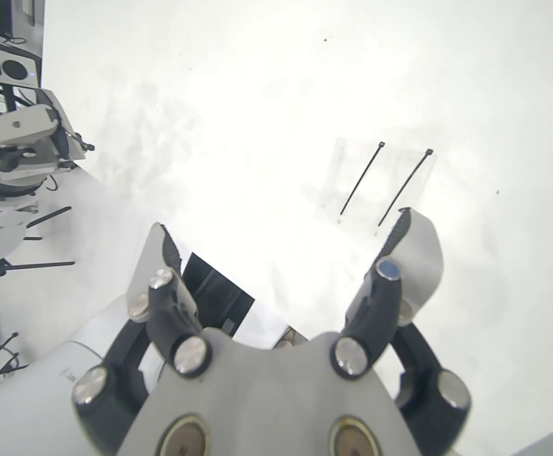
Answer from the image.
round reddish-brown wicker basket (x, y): not in the image
pixel of the white counter: x=256, y=72
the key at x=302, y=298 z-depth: not in view
